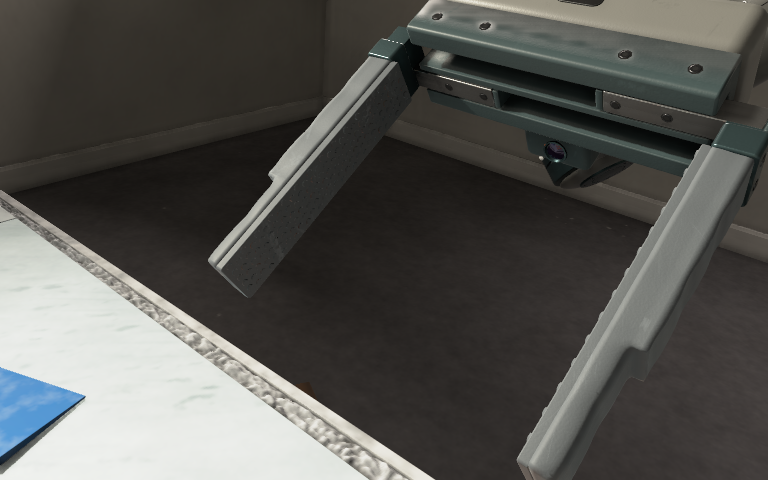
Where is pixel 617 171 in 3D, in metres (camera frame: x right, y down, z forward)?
(0.237, -0.070, 0.609)

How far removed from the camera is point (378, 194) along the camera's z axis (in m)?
2.42

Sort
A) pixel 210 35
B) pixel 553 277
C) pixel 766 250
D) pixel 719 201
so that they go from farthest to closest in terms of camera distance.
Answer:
pixel 210 35
pixel 766 250
pixel 553 277
pixel 719 201

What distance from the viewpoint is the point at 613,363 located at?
0.548 feet

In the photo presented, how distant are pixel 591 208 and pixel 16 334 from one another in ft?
7.93

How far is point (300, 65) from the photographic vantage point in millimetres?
3066

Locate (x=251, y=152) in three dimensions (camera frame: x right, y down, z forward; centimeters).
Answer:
(-59.7, -39.4, 270.3)

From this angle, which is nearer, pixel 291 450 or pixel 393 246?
pixel 291 450

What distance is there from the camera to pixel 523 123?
10.41 inches

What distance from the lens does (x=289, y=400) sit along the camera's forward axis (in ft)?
0.98

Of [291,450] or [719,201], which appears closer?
[719,201]

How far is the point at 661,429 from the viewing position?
1383mm

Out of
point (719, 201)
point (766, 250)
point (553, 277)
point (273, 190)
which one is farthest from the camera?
point (766, 250)

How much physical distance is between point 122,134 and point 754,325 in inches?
92.73

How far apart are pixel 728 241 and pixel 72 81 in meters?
2.49

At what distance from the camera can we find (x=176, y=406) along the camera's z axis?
279 mm

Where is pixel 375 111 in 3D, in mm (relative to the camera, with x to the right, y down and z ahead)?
(-4, -57, 267)

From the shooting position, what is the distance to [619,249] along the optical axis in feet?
7.14

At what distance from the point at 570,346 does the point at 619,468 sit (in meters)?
0.41

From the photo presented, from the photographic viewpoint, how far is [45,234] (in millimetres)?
423

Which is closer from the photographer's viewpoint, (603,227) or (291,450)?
(291,450)

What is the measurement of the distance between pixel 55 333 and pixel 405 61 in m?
0.23

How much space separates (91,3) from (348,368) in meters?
1.65
